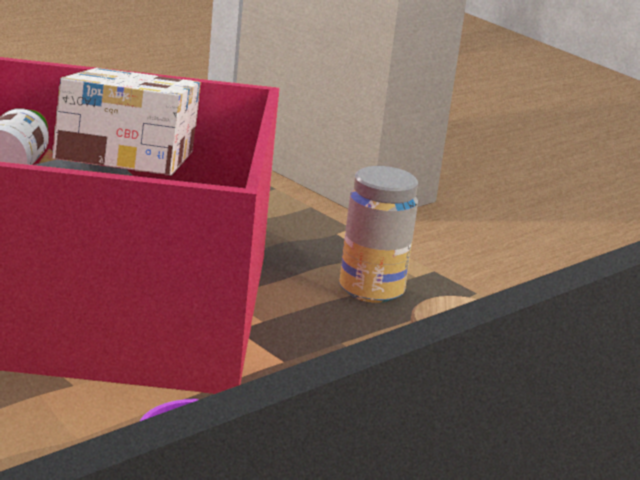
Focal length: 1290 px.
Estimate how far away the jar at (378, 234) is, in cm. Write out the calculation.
True size ~ 12.3 cm
Opposite edges: (369, 301), (388, 167)
Size in pixels = sqrt((388 - 369)**2 + (301 - 167)**2) = 135 px
Distance from the camera = focal length * true size / size in pixels = 1290 * 12.3 / 135 = 117.5 cm
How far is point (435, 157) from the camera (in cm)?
310.8
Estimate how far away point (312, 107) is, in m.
3.093
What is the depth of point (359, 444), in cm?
60.4
